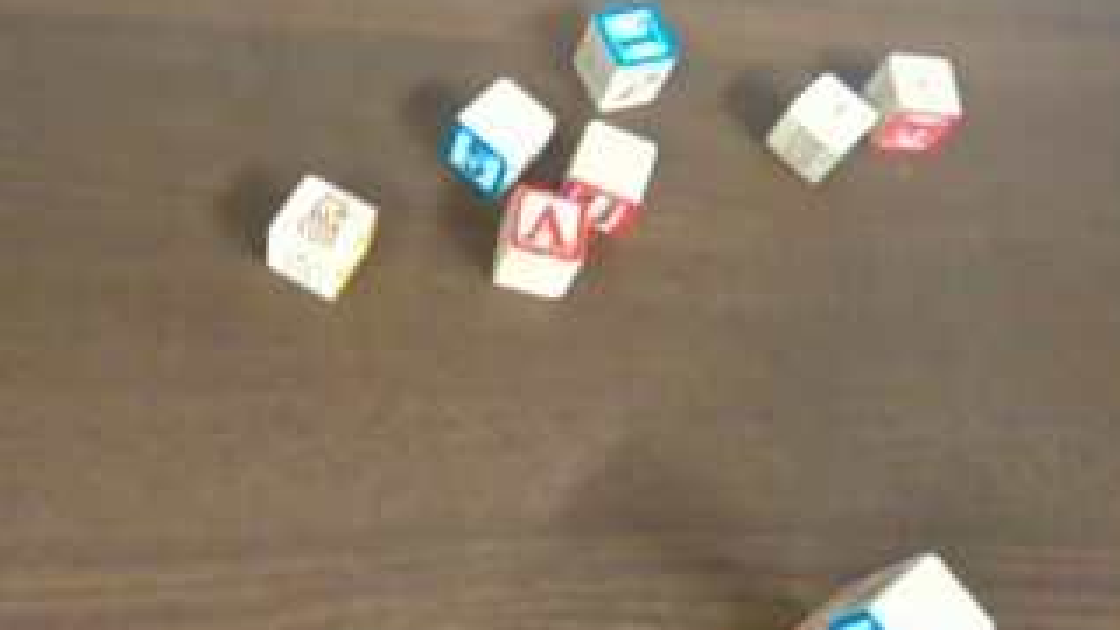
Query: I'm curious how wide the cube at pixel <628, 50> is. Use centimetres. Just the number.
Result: 4.2
